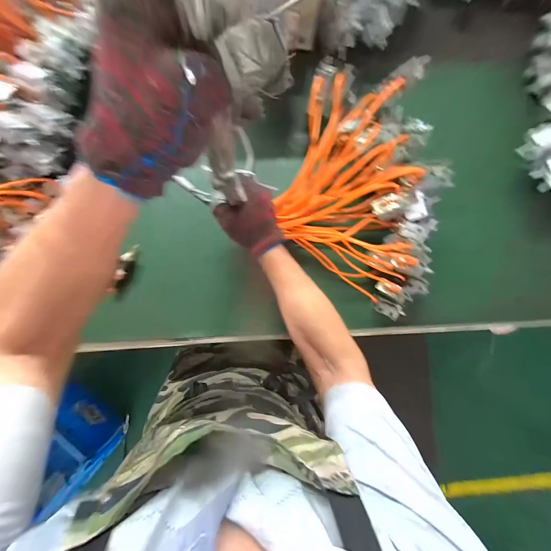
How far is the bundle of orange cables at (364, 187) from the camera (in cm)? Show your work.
Opposite edges: (427, 56), (372, 302)
Real size ≈ 41.6 cm
Size in the image = sqrt((427 - 372)^2 + (302 - 56)^2) = 252 px
Focal length ≈ 240 px
Depth = focal length * real size / size in the image = 240 * 41.6 / 252 = 39.6 cm
